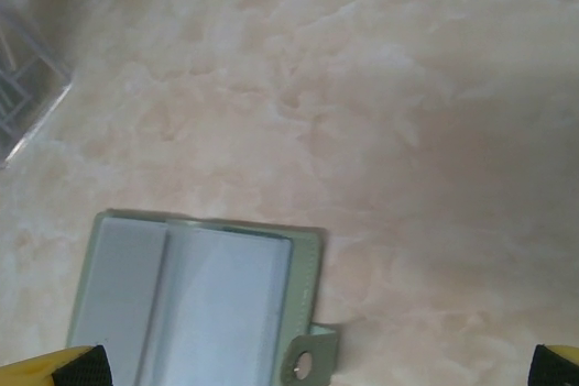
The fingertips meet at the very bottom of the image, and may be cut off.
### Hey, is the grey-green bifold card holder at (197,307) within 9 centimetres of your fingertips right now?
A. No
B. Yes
A

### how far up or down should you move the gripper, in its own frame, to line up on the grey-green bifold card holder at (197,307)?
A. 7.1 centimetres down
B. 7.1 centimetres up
A

